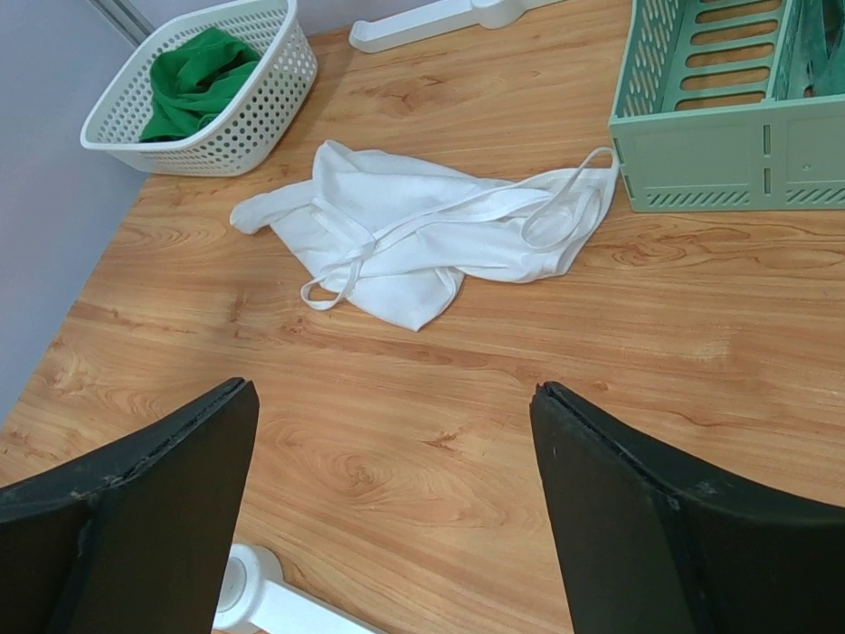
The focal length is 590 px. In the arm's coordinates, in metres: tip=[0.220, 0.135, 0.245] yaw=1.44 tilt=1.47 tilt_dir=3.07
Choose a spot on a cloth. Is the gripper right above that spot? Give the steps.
Cloth: pixel (393, 224)
Going straight down, the gripper lands at: (594, 557)
Offset right in the picture ≈ -0.110 m
Offset up in the picture ≈ 0.267 m
Picture right, in the arm's axes = (cos(yaw), sin(yaw)) = (cos(1.44), sin(1.44)) = (0.130, 0.991)
Picture up, in the arm's axes = (-sin(yaw), cos(yaw)) = (-0.991, 0.130)
Move = offset right × picture right + offset up × picture up = -0.110 × (0.130, 0.991) + 0.267 × (-0.991, 0.130) = (-0.279, -0.074) m
Target = tip + move = (0.220, 0.135) + (-0.279, -0.074) = (-0.059, 0.061) m
Distance to move = √((-0.279)² + (-0.074)²) = 0.289 m
Lined up (within 0.02 m)? 0.289 ≥ 0.02, so no
